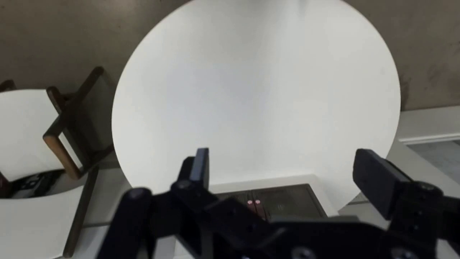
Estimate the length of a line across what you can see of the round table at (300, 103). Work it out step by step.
Real span ≈ 86.8 cm
Edge pixels: (119, 80), (399, 116)
Apparent span = √((399 − 119)² + (116 − 80)²) = 282 px
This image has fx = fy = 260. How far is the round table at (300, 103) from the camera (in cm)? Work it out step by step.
Distance = focal length × real span / apparent span = 260 × 86.8 / 282 = 80.0 cm
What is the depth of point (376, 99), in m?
0.805
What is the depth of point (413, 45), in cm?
149.2
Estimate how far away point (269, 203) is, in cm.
84.1
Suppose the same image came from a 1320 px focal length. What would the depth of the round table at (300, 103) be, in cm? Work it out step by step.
Distance = focal length × real span / apparent span = 1320 × 86.8 / 282 = 406.3 cm
